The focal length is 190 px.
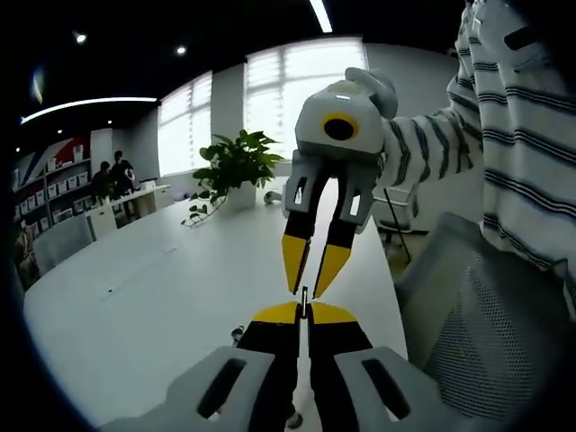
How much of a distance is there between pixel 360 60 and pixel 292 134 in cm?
142.9

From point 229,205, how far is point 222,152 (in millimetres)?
243

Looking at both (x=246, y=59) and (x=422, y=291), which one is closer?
(x=422, y=291)

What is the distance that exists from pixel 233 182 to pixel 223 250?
0.366m

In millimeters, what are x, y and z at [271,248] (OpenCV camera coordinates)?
(-74, 74, 473)

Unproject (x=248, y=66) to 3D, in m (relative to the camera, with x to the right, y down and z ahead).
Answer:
(-0.786, -2.331, 2.112)

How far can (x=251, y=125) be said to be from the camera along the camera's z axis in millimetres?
2416

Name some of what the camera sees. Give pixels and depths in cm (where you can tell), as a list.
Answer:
- cotter pin (303,296)
- grey mesh chair (487,343)
- potted plant (236,161): 74.8 cm

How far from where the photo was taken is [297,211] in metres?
0.162

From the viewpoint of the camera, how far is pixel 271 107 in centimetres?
226.7

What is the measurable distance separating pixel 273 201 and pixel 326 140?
0.836m

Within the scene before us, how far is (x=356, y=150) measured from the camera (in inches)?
5.76

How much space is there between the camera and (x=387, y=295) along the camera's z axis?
283 millimetres

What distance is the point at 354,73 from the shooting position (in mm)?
125

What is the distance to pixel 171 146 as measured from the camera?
295.2cm

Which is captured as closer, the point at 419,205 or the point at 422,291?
the point at 422,291

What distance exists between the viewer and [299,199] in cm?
17.0

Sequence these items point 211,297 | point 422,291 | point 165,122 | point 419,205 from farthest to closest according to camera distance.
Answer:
1. point 165,122
2. point 419,205
3. point 211,297
4. point 422,291
